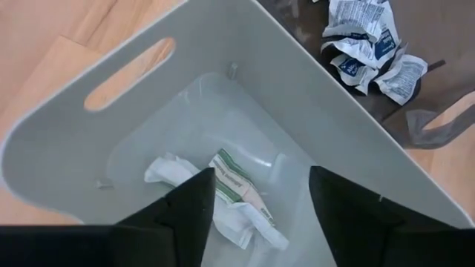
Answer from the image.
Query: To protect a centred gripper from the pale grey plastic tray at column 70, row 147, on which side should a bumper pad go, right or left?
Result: left
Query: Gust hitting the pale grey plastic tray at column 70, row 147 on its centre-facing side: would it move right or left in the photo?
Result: left
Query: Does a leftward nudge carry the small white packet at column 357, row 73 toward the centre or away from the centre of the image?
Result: toward the centre
